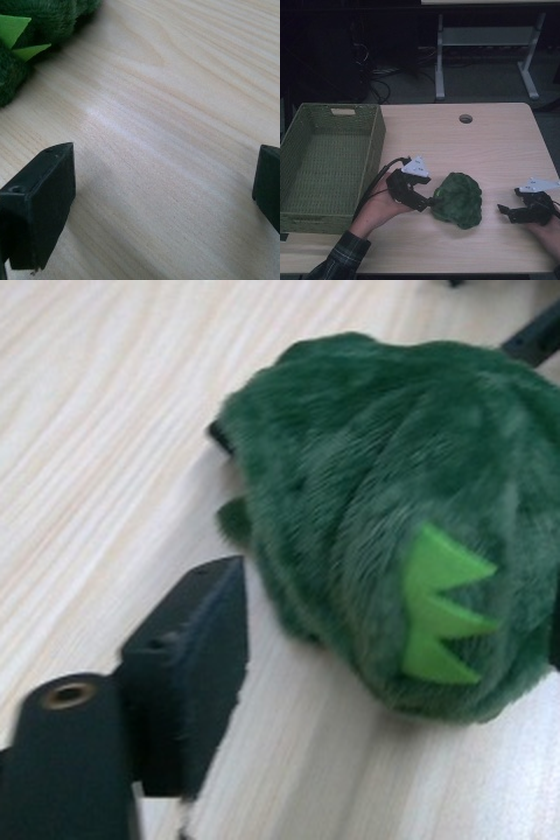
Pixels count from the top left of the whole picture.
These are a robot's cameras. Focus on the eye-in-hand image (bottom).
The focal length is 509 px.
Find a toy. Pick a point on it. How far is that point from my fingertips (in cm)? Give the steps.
Where the fingertips would meet: at (400, 593), depth ≈ 11.4 cm
Toy: at (423, 500), depth ≈ 12.8 cm
Forward = object depth - fingertip depth = 12.8 - 11.4 = 1.4 cm
Right of the fingertips ≈ 0.7 cm
Down from the fingertips ≈ -2.3 cm
Total distance = √(forward² + right² + down²) = √(1.4² + 0.7² + (-2.3)²) = 2.8 cm
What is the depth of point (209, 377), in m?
0.253
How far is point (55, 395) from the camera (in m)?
0.244
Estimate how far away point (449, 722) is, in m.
0.179
